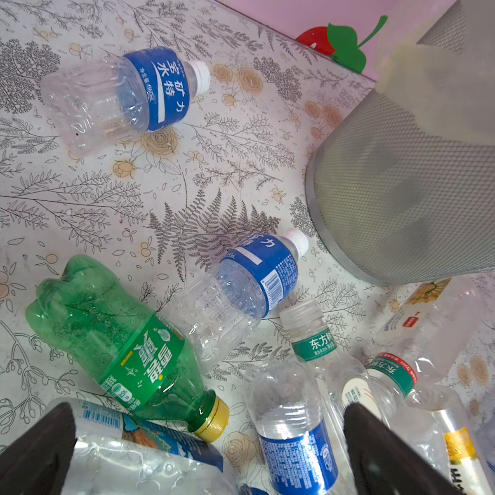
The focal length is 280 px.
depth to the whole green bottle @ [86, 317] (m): 0.184
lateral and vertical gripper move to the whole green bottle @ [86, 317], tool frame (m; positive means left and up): (0.080, -0.026)
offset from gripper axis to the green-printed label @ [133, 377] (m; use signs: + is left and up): (0.049, -0.057)
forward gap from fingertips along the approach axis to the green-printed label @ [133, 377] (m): 0.069
